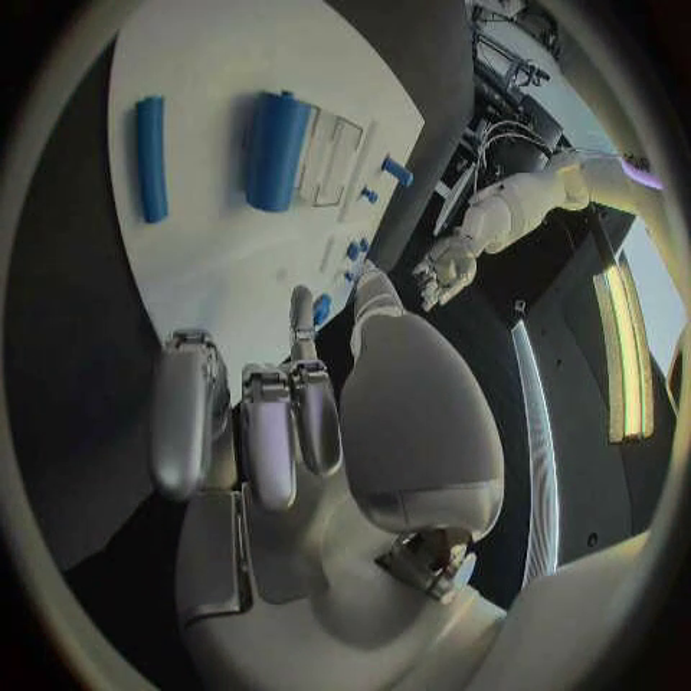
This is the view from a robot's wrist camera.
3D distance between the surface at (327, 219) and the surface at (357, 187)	2.0 inches
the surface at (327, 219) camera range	8.5 inches
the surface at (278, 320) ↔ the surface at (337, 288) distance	6.3 inches
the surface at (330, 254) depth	10.8 inches
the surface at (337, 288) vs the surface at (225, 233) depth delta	10.3 inches
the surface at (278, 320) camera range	10.2 inches
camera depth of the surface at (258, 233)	5.8 inches
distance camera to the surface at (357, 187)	8.2 inches
